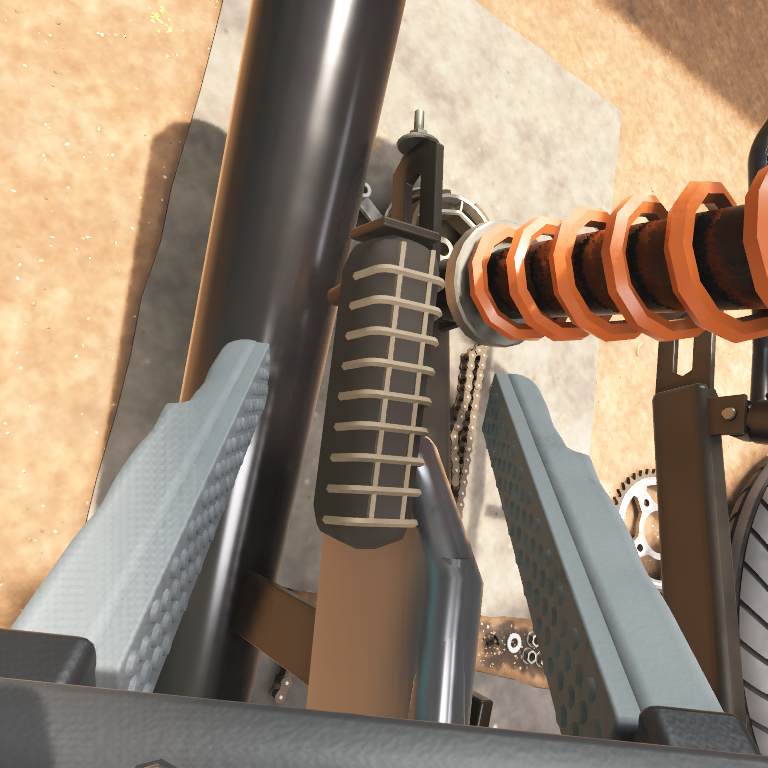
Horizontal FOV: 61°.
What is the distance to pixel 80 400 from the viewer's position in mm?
558

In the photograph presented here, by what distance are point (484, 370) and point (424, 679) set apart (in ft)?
2.075

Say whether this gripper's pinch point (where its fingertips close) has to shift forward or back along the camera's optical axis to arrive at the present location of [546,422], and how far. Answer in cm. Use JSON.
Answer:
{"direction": "back", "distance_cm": 2.5}

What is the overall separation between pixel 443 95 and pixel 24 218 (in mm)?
514

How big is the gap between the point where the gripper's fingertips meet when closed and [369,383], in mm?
3

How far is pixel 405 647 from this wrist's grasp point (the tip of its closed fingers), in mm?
79

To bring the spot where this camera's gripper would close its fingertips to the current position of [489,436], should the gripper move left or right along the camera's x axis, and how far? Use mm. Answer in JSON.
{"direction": "right", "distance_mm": 28}

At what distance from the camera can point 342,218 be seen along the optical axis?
35.3 centimetres

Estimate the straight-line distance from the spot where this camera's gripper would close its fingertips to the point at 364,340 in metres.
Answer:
0.013

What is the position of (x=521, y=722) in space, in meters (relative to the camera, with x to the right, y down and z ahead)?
(0.160, 0.395, 0.755)

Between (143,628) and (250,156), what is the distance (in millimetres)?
300

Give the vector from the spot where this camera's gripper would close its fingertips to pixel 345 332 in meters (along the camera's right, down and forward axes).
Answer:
(-0.009, -0.015, 0.009)

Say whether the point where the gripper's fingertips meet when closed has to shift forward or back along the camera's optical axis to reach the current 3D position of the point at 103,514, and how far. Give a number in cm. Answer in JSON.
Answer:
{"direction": "back", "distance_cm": 7.3}

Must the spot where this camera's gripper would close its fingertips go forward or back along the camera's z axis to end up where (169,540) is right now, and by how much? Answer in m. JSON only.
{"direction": "back", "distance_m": 0.075}

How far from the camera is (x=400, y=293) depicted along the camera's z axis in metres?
0.170

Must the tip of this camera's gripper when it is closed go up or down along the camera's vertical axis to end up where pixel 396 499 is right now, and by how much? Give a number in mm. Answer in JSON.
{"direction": "down", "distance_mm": 30}

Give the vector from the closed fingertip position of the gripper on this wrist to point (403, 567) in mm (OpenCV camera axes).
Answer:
(7, 54, 26)

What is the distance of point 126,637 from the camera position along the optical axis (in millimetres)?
77

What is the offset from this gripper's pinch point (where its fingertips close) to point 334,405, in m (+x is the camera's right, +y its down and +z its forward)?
(-0.012, 0.005, 0.009)

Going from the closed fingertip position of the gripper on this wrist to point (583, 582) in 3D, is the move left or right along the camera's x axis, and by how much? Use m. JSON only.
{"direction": "right", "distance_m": 0.031}
